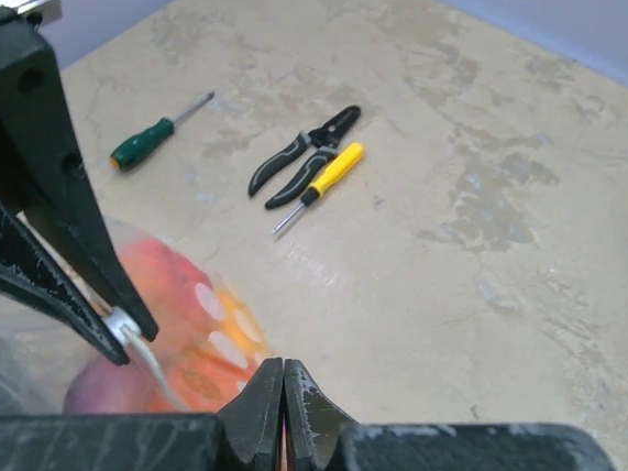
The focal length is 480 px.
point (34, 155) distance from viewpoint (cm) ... 14.1
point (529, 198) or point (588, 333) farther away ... point (529, 198)
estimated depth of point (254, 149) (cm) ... 56.6
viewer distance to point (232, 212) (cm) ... 51.9
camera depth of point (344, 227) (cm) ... 50.5
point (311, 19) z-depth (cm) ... 69.4
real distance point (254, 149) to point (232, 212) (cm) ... 9.2
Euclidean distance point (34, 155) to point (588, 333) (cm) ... 45.8
